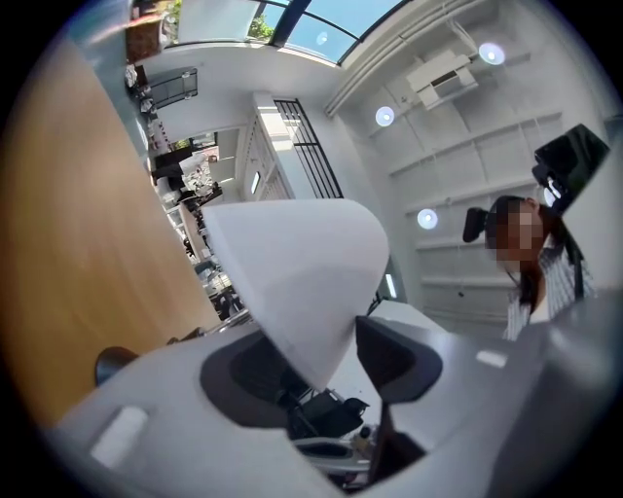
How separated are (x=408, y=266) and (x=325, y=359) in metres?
4.889

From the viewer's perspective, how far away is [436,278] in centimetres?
386.5

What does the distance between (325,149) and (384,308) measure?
4.169 meters

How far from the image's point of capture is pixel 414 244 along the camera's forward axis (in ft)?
13.515

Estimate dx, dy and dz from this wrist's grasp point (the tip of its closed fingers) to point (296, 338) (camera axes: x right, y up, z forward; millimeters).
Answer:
(-19, 4, -38)

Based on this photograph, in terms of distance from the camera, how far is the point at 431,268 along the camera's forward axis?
3.916 meters

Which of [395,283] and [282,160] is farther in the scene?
[395,283]

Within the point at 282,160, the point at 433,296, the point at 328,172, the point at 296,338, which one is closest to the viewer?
the point at 296,338

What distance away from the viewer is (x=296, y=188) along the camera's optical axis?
8.759 ft

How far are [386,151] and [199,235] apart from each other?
5006 mm

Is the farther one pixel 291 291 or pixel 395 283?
pixel 395 283

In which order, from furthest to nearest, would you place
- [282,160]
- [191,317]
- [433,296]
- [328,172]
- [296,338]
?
1. [433,296]
2. [328,172]
3. [282,160]
4. [191,317]
5. [296,338]

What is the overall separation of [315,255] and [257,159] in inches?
165.21

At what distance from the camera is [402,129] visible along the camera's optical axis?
284.4cm

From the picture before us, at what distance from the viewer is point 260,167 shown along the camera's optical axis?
3.338 metres

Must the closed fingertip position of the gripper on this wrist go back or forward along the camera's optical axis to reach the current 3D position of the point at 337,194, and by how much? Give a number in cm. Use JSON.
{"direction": "forward", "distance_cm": 318.8}

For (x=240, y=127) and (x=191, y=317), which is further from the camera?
(x=240, y=127)

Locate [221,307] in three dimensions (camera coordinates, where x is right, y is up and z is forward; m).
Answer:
(-1.556, -0.985, 2.046)

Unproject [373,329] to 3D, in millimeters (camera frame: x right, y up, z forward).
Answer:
(31, -46, 73)

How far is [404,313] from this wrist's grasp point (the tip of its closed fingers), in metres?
3.499

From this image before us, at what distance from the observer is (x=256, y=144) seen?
301.3 cm

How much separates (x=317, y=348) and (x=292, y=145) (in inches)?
136.01

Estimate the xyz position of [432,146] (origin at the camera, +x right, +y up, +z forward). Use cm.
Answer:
(274.5, 241.1, 251.4)

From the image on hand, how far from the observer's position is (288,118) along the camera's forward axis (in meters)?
2.787

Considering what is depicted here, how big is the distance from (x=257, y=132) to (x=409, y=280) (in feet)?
18.947

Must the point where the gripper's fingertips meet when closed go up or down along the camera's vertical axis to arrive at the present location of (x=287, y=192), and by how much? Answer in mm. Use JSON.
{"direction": "up", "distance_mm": 1186}

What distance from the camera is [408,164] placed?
3233 millimetres
